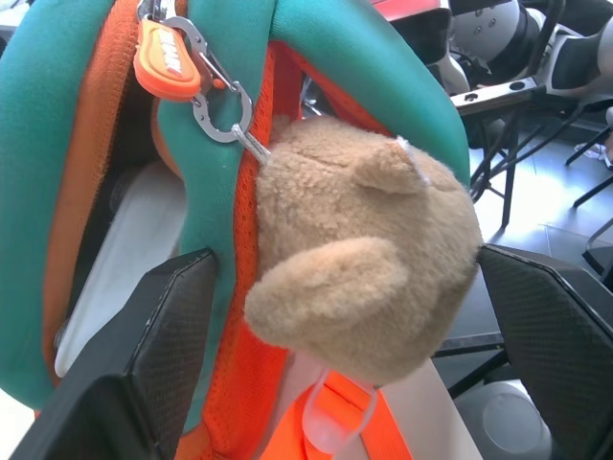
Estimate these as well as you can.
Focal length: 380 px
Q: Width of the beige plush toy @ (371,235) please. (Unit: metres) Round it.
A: 0.06 metres
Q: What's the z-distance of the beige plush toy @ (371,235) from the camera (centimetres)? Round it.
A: 9 centimetres
